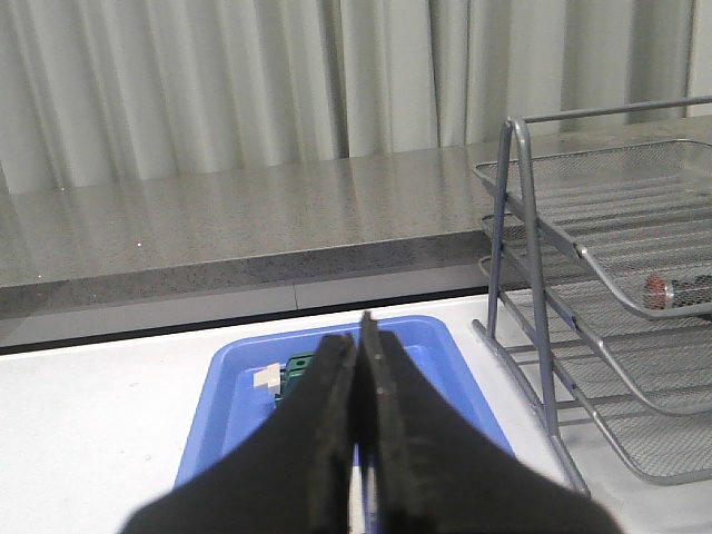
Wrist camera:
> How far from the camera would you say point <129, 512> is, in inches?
The camera is 17.5 in from point <129, 512>.
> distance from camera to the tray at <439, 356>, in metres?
0.580 m, roughly.
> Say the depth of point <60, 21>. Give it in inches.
Somewhere near 43.2 in.
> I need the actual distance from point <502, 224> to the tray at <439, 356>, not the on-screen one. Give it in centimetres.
My estimate is 15.7 cm.
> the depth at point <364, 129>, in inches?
About 47.2 in.
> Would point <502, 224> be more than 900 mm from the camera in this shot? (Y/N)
N
